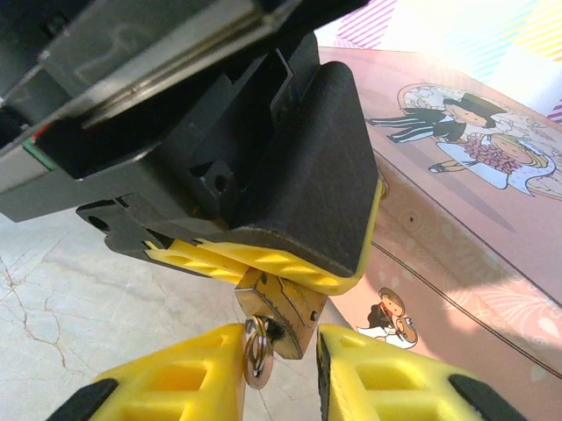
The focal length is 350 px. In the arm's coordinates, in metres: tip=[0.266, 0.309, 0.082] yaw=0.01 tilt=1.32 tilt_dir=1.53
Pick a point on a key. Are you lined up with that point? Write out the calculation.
Key: at (257, 349)
Going straight down, the gripper lands at: (282, 341)
Gap right in the image ≈ -0.007 m
Gap up in the image ≈ -0.003 m
Image right, in the arm's axes = (cos(yaw), sin(yaw)) = (cos(0.01), sin(0.01)) = (1.000, 0.010)
Image up, in the arm's axes = (-sin(yaw), cos(yaw)) = (-0.010, 1.000)
Move = gap right × image right + gap up × image up = -0.007 × (1.000, 0.010) + (-0.003) × (-0.010, 1.000) = (-0.007, -0.003) m
Target = tip + move = (0.266, 0.309) + (-0.007, -0.003) = (0.259, 0.306) m
Distance to move = √((-0.007)² + (-0.003)²) = 0.008 m
Lined up (within 0.02 m)? 0.008 < 0.02, so yes
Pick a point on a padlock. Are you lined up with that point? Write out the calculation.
Padlock: at (281, 307)
Going straight down, the gripper lands at: (282, 341)
Gap right in the image ≈ -0.001 m
Gap up in the image ≈ 0.008 m
Image right, in the arm's axes = (cos(yaw), sin(yaw)) = (cos(0.01), sin(0.01)) = (1.000, 0.010)
Image up, in the arm's axes = (-sin(yaw), cos(yaw)) = (-0.010, 1.000)
Move = gap right × image right + gap up × image up = -0.001 × (1.000, 0.010) + 0.008 × (-0.010, 1.000) = (-0.001, 0.008) m
Target = tip + move = (0.266, 0.309) + (-0.001, 0.008) = (0.265, 0.317) m
Distance to move = √((-0.001)² + 0.008²) = 0.008 m
Lined up (within 0.02 m)? 0.008 < 0.02, so yes
